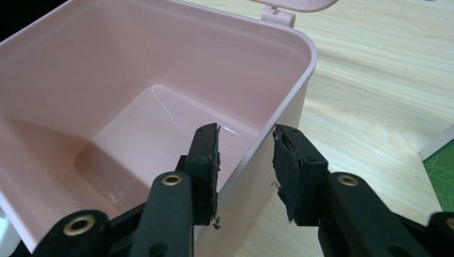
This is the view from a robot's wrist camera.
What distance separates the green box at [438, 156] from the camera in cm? 19.1
